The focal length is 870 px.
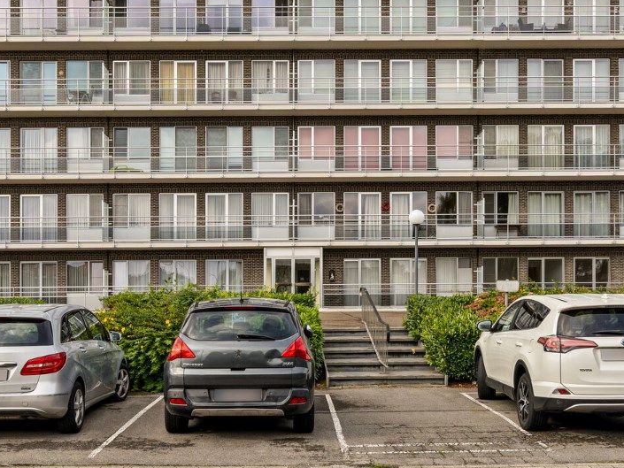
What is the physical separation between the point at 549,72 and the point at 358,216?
9.44 m

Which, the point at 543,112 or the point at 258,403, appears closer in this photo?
the point at 258,403

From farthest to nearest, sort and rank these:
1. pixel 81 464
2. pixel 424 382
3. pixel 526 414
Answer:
pixel 424 382
pixel 526 414
pixel 81 464

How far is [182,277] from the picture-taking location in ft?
110

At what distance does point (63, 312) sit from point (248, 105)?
21648 mm

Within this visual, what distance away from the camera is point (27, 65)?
110ft

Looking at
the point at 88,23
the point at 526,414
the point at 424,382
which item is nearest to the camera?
the point at 526,414

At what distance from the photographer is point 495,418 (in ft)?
41.2

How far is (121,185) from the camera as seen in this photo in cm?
3354

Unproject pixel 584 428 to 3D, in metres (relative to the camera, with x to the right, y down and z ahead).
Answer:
(3.58, 2.53, 11.77)

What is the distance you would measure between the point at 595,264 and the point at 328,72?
503 inches

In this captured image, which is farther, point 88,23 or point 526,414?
point 88,23

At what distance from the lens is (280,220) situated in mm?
33555

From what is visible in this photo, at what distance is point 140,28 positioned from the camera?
3308 centimetres

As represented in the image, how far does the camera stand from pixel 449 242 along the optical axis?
33204mm

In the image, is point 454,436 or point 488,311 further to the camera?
point 488,311

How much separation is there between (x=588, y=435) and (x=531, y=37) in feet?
80.4

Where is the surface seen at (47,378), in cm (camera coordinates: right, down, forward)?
(-322, 174, 1086)

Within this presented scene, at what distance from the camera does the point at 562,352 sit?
10612 millimetres

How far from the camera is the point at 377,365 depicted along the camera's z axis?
56.7ft

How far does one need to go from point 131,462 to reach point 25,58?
27030 mm

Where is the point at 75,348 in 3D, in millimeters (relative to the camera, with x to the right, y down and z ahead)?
(-3095, 1476, 11646)

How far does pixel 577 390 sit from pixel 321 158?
23.3m
